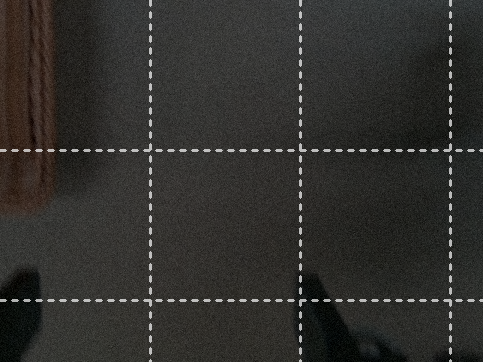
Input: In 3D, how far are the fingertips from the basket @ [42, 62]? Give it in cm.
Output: I estimate 26.1 cm.
